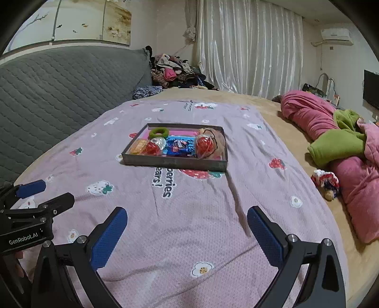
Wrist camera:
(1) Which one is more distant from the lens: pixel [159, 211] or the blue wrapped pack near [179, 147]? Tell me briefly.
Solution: The blue wrapped pack near [179, 147] is more distant.
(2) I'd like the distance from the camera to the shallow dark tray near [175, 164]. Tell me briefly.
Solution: About 15.4 in from the camera.
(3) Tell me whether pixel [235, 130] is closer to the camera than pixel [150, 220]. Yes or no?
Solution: No.
